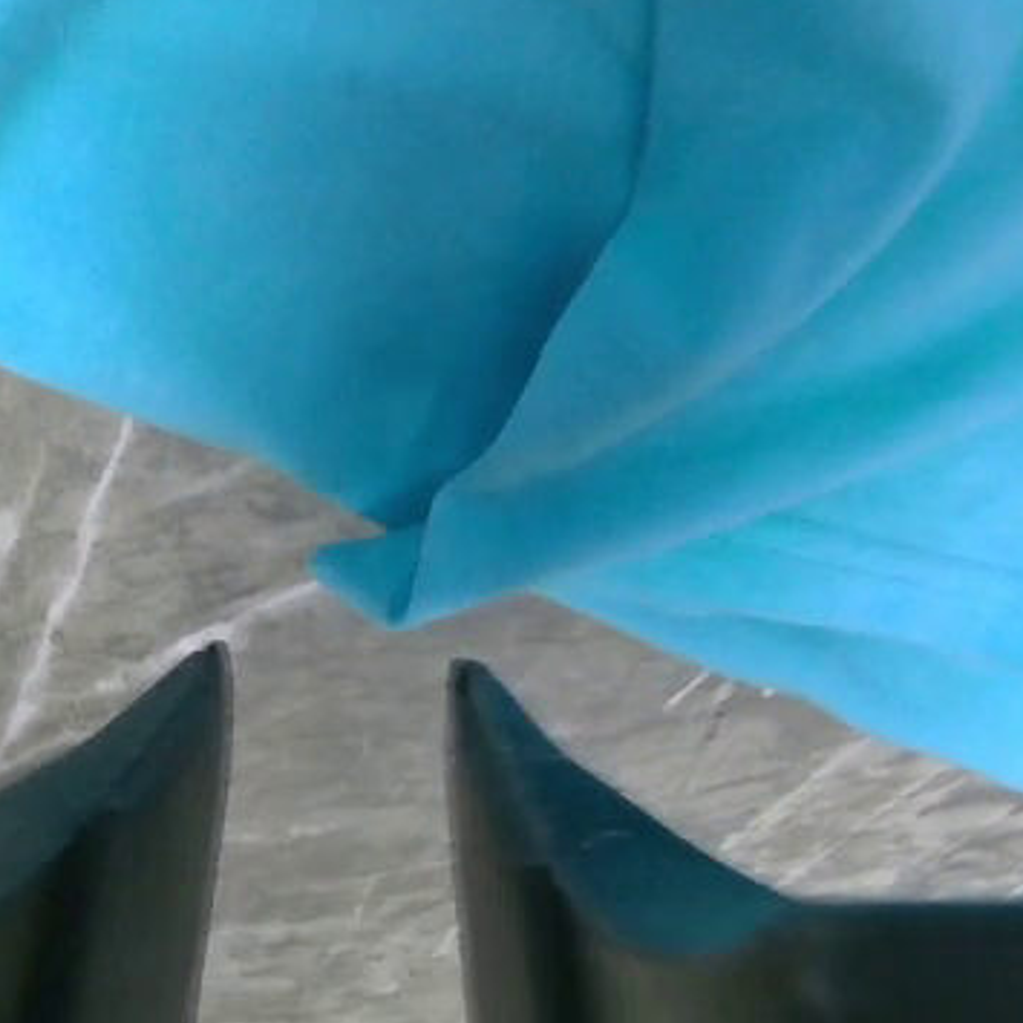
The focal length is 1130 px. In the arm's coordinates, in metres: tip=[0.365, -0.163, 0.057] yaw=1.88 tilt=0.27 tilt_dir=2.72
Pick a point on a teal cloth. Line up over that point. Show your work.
Teal cloth: pixel (767, 252)
Spot straight below the gripper: (298, 481)
Gap right in the picture: about 0.063 m
Gap up in the picture: about 0.044 m
Picture right, in the arm's axes = (cos(yaw), sin(yaw)) = (cos(1.88), sin(1.88)) = (-0.304, 0.953)
Picture up, in the arm's axes = (-sin(yaw), cos(yaw)) = (-0.953, -0.304)
Move = gap right * picture right + gap up * picture up = 0.063 * (-0.304, 0.953) + 0.044 * (-0.953, -0.304) = (-0.061, 0.047) m
Target = tip + move = (0.365, -0.163) + (-0.061, 0.047) = (0.304, -0.116) m
Distance to move = sqrt((-0.061)^2 + 0.047^2) = 0.077 m
Lined up before moving (within 0.02 m)? 0.077 >= 0.02, so no
